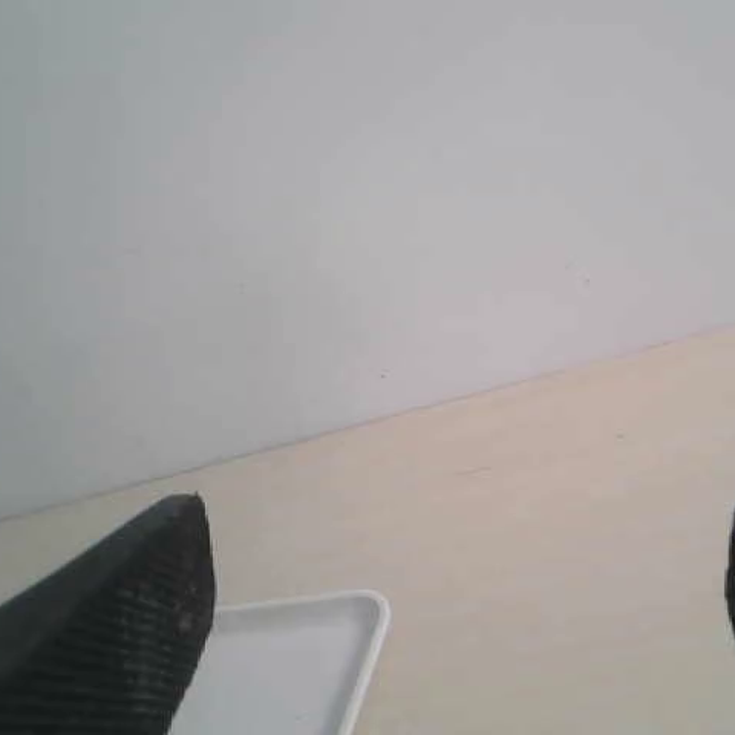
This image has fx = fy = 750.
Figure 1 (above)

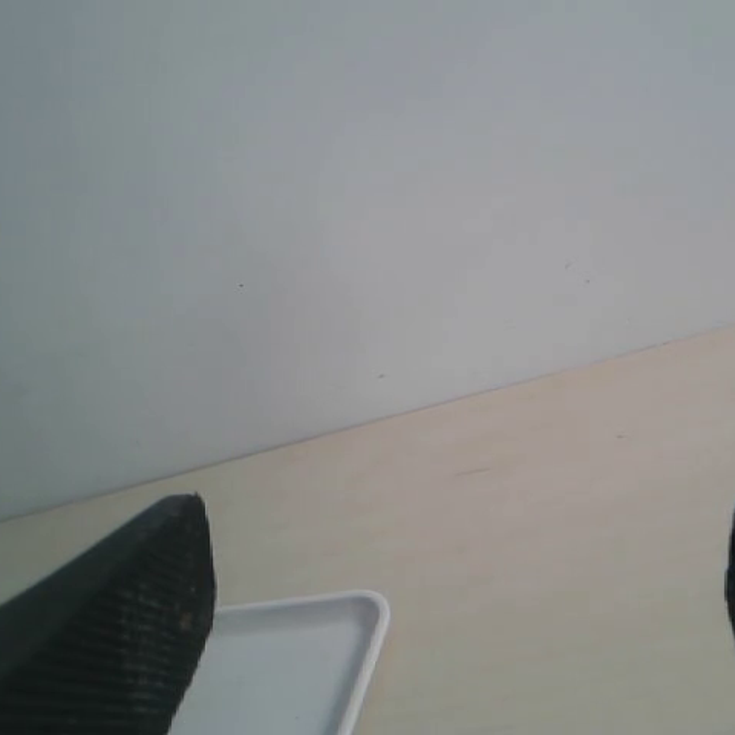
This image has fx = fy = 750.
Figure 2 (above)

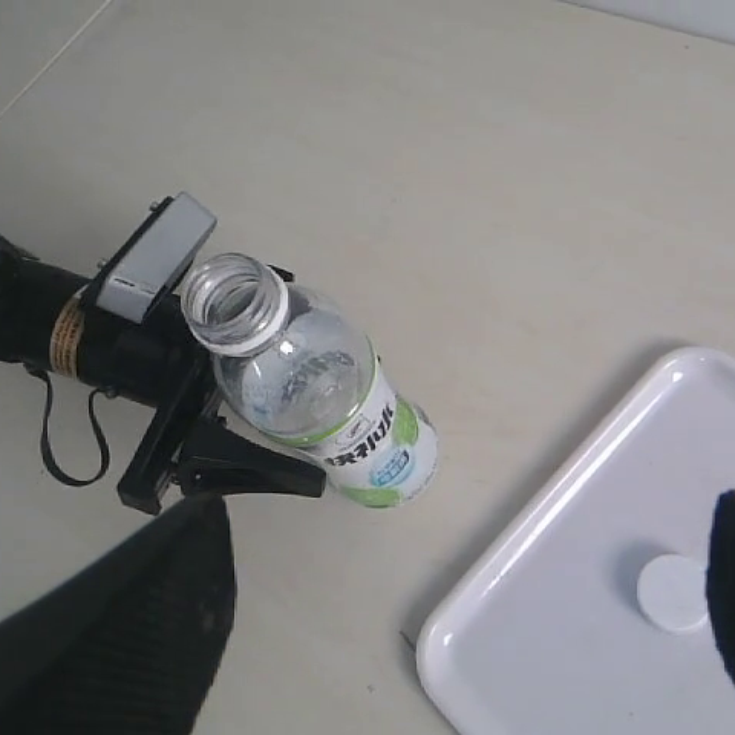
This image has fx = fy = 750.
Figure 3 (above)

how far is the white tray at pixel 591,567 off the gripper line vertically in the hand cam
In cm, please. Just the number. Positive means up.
-20.2

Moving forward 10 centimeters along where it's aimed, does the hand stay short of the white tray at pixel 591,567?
Yes

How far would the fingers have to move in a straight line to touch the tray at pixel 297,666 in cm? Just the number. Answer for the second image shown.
37.7

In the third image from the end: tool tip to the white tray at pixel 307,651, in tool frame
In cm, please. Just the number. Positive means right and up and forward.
[-9.3, -26.2, 26.2]

